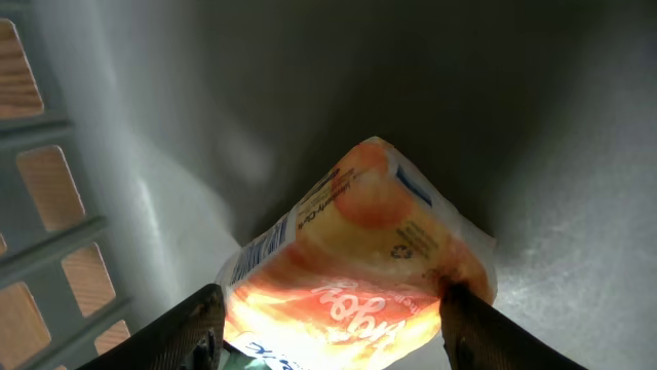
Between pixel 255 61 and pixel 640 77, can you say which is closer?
pixel 640 77

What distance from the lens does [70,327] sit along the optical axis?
0.377 ft

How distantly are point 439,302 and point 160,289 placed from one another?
11.3 centimetres

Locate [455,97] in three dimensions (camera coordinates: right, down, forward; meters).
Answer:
(0.031, -0.022, 0.084)

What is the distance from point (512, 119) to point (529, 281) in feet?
0.158

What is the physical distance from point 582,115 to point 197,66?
0.338ft

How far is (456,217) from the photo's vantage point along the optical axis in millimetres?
86

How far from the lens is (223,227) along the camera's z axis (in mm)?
120

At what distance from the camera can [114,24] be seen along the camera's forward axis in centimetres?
10.0

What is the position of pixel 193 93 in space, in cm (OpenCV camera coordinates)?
(-4.3, -2.9, 10.3)

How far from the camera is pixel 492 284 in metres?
0.086

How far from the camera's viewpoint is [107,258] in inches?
4.89

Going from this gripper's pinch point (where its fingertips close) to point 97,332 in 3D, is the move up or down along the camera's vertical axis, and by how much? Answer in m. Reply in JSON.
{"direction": "down", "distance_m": 0.021}

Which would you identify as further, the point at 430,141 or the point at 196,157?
the point at 196,157

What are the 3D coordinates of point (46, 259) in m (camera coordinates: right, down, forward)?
(-0.091, 0.024, 0.106)

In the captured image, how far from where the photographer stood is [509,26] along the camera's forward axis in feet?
0.245

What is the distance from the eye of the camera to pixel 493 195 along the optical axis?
90 mm

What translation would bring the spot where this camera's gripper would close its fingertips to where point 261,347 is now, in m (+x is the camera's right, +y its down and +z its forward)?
(-0.019, 0.013, 0.001)

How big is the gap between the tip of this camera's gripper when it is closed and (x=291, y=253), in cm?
2.4

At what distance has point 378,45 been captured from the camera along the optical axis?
0.276 feet

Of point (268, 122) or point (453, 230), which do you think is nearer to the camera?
point (453, 230)

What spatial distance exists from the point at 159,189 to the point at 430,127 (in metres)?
0.096

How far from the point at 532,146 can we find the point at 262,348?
92mm

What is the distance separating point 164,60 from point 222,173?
0.126 feet

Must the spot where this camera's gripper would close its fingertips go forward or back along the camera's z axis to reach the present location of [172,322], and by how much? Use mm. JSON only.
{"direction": "back", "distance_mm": 25}
